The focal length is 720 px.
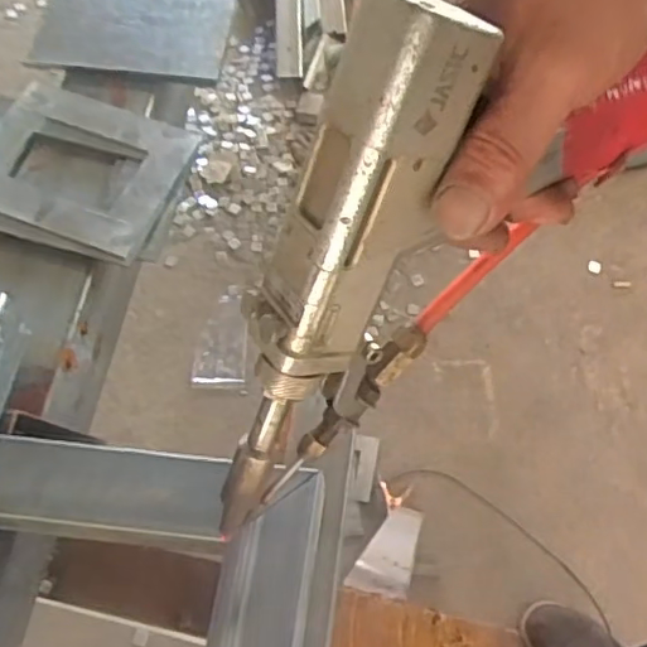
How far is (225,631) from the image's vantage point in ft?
1.062

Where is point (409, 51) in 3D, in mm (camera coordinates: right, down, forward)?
(25, -79, 208)

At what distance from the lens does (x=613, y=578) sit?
1130mm

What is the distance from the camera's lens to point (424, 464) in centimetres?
121.5

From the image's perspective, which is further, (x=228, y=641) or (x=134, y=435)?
(x=134, y=435)

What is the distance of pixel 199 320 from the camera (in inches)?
53.19

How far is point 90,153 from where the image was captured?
553mm

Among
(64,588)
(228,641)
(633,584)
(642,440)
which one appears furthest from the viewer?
(642,440)

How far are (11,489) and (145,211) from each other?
0.747 feet

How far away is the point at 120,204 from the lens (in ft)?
1.714

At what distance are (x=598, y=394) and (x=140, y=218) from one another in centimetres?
101.3

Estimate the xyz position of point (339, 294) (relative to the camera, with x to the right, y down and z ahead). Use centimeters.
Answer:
(0.6, -1.0, 25.5)

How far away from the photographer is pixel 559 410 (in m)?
1.266

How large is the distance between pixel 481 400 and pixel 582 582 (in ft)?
1.122

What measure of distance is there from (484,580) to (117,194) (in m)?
0.891

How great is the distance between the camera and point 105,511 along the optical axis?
34.9 cm

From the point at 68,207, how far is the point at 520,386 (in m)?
0.959

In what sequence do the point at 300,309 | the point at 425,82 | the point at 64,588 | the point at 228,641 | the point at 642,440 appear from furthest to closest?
the point at 642,440 > the point at 64,588 > the point at 228,641 > the point at 300,309 > the point at 425,82

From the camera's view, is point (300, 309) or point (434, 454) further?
point (434, 454)

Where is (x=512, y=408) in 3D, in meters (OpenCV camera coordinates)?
(0.339, 0.151, 1.263)

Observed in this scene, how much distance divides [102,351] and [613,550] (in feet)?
3.148

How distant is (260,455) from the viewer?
30.4cm

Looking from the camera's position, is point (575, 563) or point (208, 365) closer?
point (575, 563)
